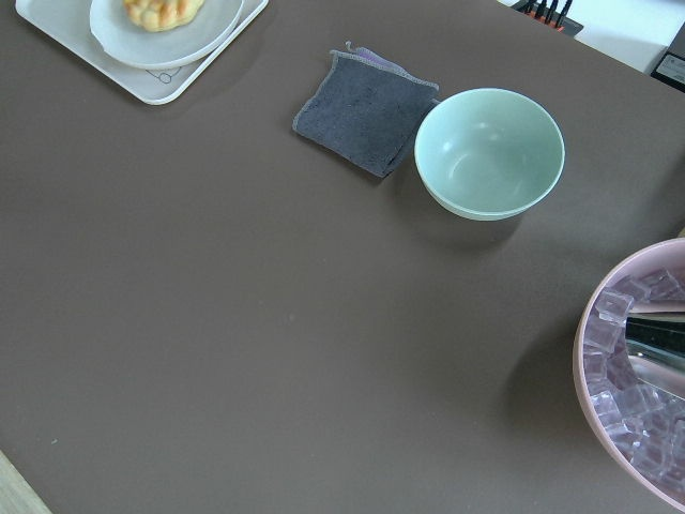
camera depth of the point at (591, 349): 373 millimetres
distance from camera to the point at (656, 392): 363 millimetres
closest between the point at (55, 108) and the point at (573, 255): the point at (573, 255)
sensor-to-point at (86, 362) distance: 489 millimetres
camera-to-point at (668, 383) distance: 356 millimetres
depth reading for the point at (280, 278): 496 millimetres
